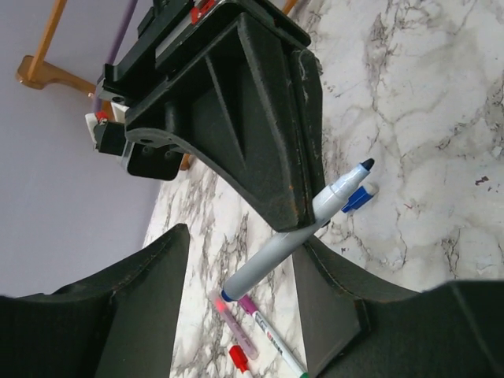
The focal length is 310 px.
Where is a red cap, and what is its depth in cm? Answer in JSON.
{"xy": [239, 357], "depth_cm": 37.2}
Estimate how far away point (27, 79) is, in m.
0.503
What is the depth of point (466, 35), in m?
0.290
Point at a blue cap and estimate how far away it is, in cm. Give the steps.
Location: (356, 202)
Endpoints: (345, 213), (366, 191)
Size in the image = sqrt((366 - 345)^2 + (213 - 191)^2) = 30 px
Physical size: about 3.2 cm
Distance = focal length * physical size / size in the image = 310 * 3.2 / 30 = 33.1 cm
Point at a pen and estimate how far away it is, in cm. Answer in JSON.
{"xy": [327, 202], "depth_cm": 10.2}
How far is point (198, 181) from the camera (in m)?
0.585
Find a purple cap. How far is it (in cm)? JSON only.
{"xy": [253, 309], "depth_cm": 37.9}
